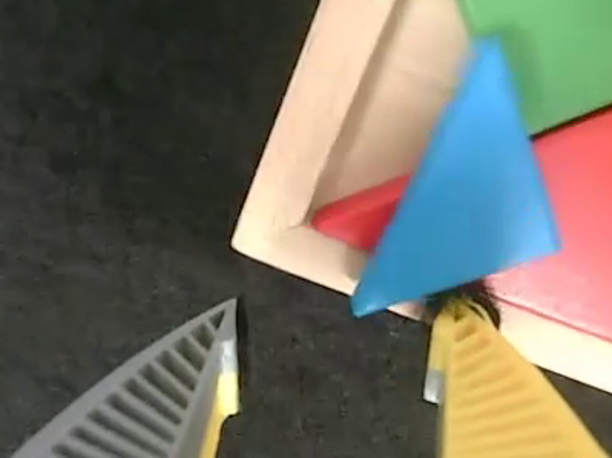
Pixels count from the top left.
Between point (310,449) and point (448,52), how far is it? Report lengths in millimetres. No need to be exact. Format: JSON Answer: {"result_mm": 79}
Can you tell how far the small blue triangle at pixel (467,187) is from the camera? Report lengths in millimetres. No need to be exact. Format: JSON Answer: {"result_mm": 104}
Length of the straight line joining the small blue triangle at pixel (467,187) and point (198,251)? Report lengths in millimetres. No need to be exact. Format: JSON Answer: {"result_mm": 47}
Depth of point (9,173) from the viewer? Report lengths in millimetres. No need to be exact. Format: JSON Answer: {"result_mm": 117}
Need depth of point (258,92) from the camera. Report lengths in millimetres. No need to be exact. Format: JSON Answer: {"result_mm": 111}
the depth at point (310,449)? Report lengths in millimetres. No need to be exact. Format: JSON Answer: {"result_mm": 137}
